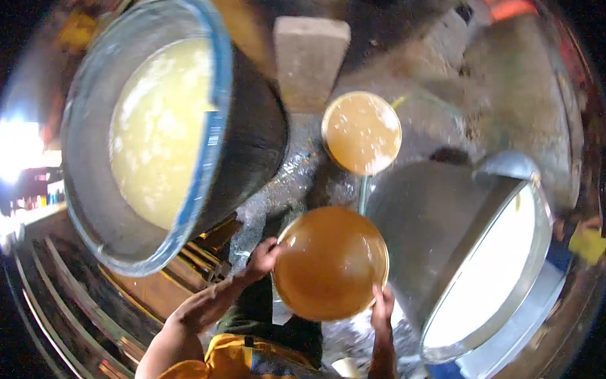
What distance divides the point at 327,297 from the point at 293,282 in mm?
127

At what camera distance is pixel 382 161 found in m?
0.730

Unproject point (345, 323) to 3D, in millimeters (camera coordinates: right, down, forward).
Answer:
(344, 1097, 1374)

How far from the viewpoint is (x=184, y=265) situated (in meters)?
0.516

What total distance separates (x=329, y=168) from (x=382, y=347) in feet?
2.958

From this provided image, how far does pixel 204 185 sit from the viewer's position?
226 millimetres

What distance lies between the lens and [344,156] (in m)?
0.730

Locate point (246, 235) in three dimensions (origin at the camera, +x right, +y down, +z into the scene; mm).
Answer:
(-338, 276, 1162)

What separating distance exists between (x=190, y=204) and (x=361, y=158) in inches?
24.72

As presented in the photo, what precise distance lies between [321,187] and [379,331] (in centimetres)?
82.3

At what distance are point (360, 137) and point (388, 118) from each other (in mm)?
137

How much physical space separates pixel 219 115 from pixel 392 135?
0.672 meters

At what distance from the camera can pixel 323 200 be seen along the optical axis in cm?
114.0

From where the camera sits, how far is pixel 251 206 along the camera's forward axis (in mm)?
1124

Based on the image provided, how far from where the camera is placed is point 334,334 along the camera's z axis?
140.4cm

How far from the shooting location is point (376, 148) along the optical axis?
28.13 inches

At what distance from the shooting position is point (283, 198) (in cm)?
112.8

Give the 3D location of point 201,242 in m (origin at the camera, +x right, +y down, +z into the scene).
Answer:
(-0.645, 0.335, 1.145)
